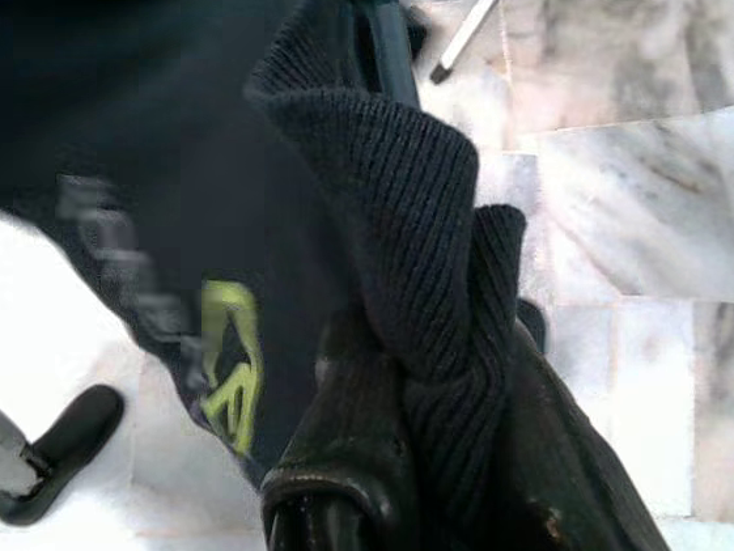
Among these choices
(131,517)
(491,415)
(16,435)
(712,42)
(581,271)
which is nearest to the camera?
(491,415)

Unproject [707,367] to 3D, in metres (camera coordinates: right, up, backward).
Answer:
(0.491, -0.133, -0.772)

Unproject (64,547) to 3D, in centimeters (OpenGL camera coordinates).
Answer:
(-36.8, -33.1, -61.8)

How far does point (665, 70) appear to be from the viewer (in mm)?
972

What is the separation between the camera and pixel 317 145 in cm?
6.4

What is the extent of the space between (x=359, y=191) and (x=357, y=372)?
0.021 m

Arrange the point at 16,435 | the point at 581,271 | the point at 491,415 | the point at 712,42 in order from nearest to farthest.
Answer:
1. the point at 491,415
2. the point at 16,435
3. the point at 581,271
4. the point at 712,42

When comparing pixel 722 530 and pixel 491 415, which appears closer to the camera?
pixel 491 415

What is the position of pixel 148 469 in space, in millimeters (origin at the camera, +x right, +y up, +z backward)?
(-280, -248, -657)

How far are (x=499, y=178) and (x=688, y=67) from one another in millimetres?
449

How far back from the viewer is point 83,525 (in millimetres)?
628

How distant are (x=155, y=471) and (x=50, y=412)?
163mm

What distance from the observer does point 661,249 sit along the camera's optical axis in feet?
2.747

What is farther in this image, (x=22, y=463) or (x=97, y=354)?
(x=97, y=354)

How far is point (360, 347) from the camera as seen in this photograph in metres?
0.067

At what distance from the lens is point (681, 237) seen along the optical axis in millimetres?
848

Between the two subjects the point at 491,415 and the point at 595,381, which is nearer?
the point at 491,415

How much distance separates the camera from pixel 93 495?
0.641 metres

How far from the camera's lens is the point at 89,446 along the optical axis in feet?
2.108

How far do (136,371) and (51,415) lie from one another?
0.119m

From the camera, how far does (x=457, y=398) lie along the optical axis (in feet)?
0.199

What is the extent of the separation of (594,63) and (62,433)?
1033mm
